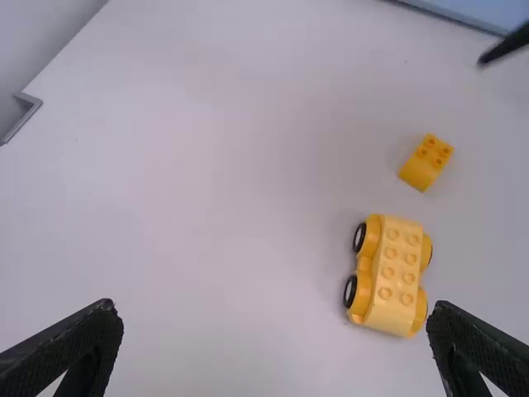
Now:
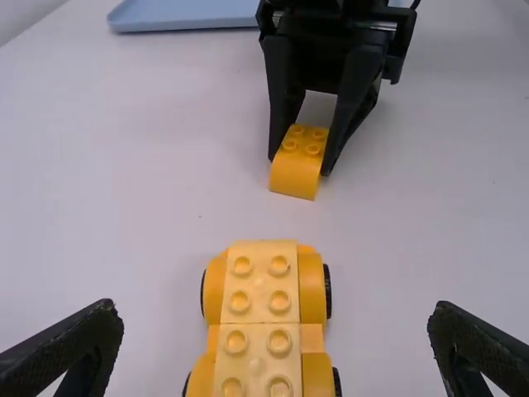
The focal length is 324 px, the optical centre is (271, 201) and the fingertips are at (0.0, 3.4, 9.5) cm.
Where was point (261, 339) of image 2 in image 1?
[401, 274]
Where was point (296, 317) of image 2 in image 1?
[418, 268]
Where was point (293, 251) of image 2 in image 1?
[421, 233]
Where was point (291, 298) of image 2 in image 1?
[418, 259]
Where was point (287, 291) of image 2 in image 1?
[416, 255]
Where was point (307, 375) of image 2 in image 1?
[417, 296]
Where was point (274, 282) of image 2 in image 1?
[410, 248]
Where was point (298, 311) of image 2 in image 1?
[419, 265]
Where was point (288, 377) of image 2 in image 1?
[412, 295]
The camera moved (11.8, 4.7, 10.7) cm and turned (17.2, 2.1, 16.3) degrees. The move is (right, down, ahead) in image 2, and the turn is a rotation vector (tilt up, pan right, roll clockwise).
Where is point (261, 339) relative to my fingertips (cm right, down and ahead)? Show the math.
Same point in image 1: (401, 274)
Lens distortion: small
Without the rotation = (401, 274) rotated by (-17.2, -2.1, -16.3) degrees = (431, 340)
Shift in x = 431 - 261 = 170 px
Pixels from centre = 431 - 271 = 160 px
Depth = (focal length × move right - pixels from centre × move ahead) / shift = (324 × 11.8 - 160 × 10.7) / 170 = (3823.2 - 1712) / 170 = 2111.2 / 170 = 12.4 cm
Right of the camera = (x - centre x) × depth / focal length = (261 - 271) × 12.4 / 324 = -0.4 cm
Down from the camera = (y - centre y) × depth / focal length = (339 - 201) × 12.4 / 324 = 5.3 cm
Offset = (right, down, depth) - fingertips = (-0.4, 5.3, 12.4) - (0.0, 3.4, 9.5) = (-0.4, 1.9, 2.9) cm
Is that point where the fingertips would close? no
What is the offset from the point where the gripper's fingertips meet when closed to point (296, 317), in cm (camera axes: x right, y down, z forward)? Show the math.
Same point in image 1: (418, 268)
Lens distortion: small
Without the rotation = (418, 268) rotated by (-17.2, -2.1, -16.3) degrees = (445, 327)
Shift in x = 445 - 296 = 149 px
Pixels from centre = 445 - 271 = 174 px
Depth = (focal length × move right - pixels from centre × move ahead) / shift = (324 × 11.8 - 174 × 10.7) / 149 = (3823.2 - 1861.8) / 149 = 1961.4 / 149 = 13.2 cm
Right of the camera = (x - centre x) × depth / focal length = (296 - 271) × 13.2 / 324 = 1.0 cm
Down from the camera = (y - centre y) × depth / focal length = (317 - 201) × 13.2 / 324 = 4.7 cm
Offset = (right, down, depth) - fingertips = (1.0, 4.7, 13.2) - (0.0, 3.4, 9.5) = (1.0, 1.3, 3.7) cm
Is that point where the fingertips would close? no
